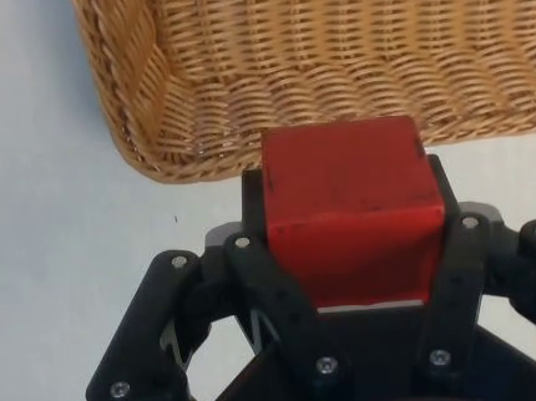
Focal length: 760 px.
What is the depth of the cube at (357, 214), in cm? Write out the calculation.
Real size ≈ 4.2 cm
Opposite edges: (266, 222), (445, 207)
Size in pixels = √((445 − 266)² + (222 − 207)²) = 180 px
Distance from the camera = focal length × real size / size in pixels = 760 × 4.2 / 180 = 17.7 cm
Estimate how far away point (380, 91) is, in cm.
42.3
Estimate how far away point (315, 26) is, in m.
0.41
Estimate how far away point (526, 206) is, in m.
0.55
